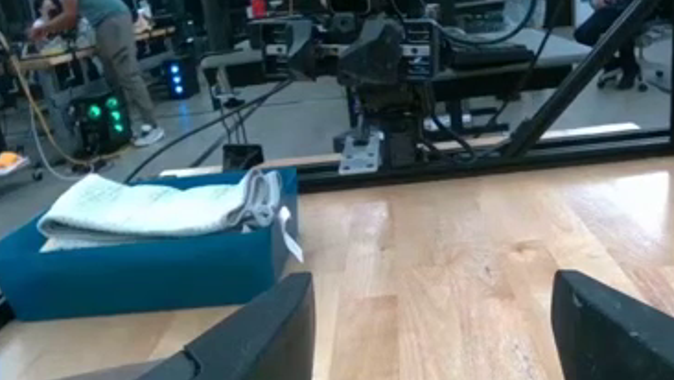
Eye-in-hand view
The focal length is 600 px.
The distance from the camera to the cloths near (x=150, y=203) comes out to 22.2 inches.
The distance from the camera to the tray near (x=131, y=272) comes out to 20.3 inches.
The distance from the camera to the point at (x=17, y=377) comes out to 18.4 inches.
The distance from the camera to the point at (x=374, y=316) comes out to 18.6 inches.
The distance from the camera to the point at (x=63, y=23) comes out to 152.7 inches.
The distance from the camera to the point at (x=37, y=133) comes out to 170.2 inches.
